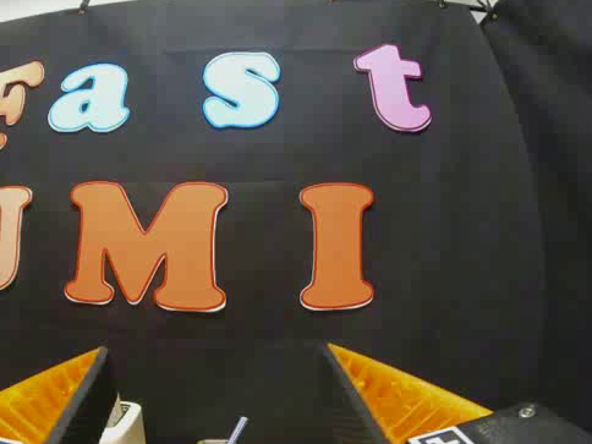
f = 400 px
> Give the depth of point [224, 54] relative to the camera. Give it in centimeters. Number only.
94.9
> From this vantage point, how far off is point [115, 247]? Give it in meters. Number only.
0.770
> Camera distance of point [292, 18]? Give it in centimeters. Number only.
101.1
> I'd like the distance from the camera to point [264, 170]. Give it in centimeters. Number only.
84.7
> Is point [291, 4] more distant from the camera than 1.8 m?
no
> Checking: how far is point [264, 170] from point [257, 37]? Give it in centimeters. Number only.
46.6
